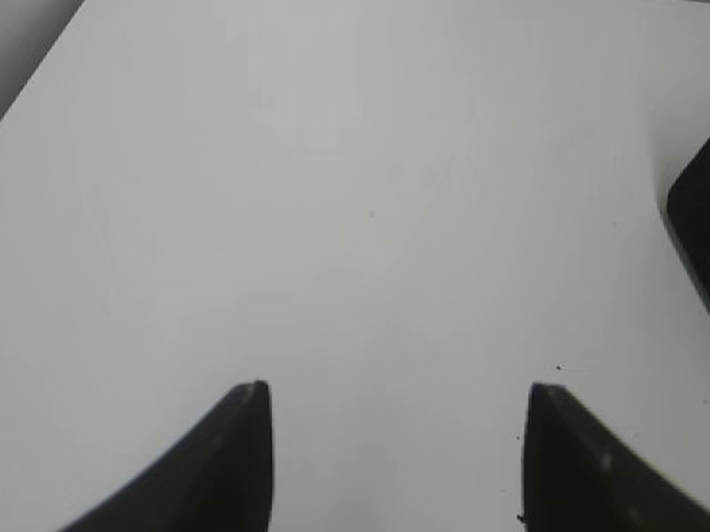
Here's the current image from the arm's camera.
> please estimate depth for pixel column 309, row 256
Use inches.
16.7 inches
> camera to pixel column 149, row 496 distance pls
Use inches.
3.3 inches
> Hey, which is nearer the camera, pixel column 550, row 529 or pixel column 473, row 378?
pixel column 550, row 529
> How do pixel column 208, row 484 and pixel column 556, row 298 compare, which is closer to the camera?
pixel column 208, row 484
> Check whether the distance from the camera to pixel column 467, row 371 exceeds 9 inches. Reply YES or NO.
YES
